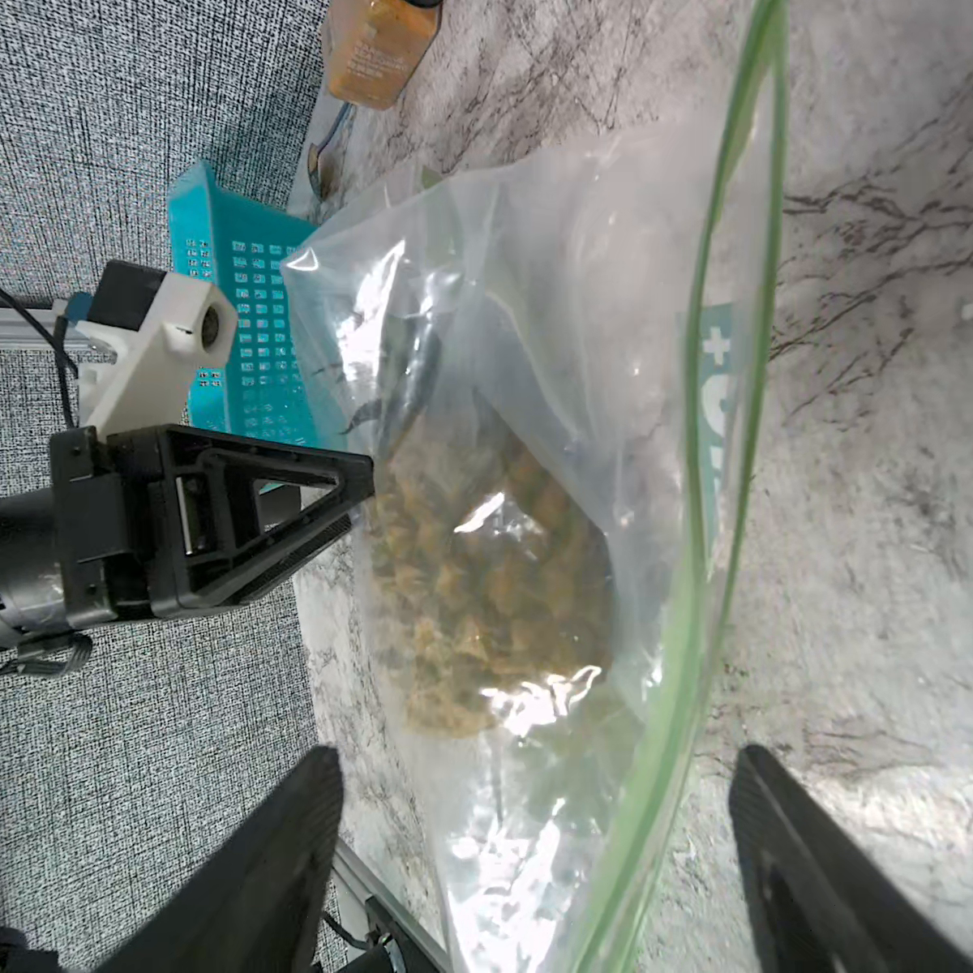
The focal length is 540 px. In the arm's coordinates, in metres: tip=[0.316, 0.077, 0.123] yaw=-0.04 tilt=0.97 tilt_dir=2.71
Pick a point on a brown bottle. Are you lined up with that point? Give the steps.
Brown bottle: pixel (380, 35)
Where the gripper would land if lowered vertically: (846, 622)
Offset right in the picture ≈ -0.251 m
Offset up in the picture ≈ 0.246 m
Picture right, in the arm's axes = (cos(yaw), sin(yaw)) = (cos(-0.04), sin(-0.04)) = (0.999, -0.040)
Picture up, in the arm's axes = (-sin(yaw), cos(yaw)) = (0.040, 0.999)
Move = offset right × picture right + offset up × picture up = -0.251 × (0.999, -0.040) + 0.246 × (0.040, 0.999) = (-0.241, 0.256) m
Goal = tip + move = (0.316, 0.077) + (-0.241, 0.256) = (0.075, 0.333) m
Length of the move = √((-0.241)² + 0.256²) = 0.352 m
Lined up (within 0.02 m)? 0.352 ≥ 0.02, so no
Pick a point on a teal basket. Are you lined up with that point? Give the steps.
Teal basket: pixel (234, 237)
Where the gripper would land if lowered vertically: (846, 622)
Offset right in the picture ≈ -0.408 m
Offset up in the picture ≈ 0.167 m
Picture right, in the arm's axes = (cos(yaw), sin(yaw)) = (cos(-0.04), sin(-0.04)) = (0.999, -0.040)
Picture up, in the arm's axes = (-sin(yaw), cos(yaw)) = (0.040, 0.999)
Move = offset right × picture right + offset up × picture up = -0.408 × (0.999, -0.040) + 0.167 × (0.040, 0.999) = (-0.401, 0.183) m
Goal = tip + move = (0.316, 0.077) + (-0.401, 0.183) = (-0.085, 0.260) m
Length of the move = √((-0.401)² + 0.183²) = 0.441 m
Lined up (within 0.02 m)? 0.441 ≥ 0.02, so no
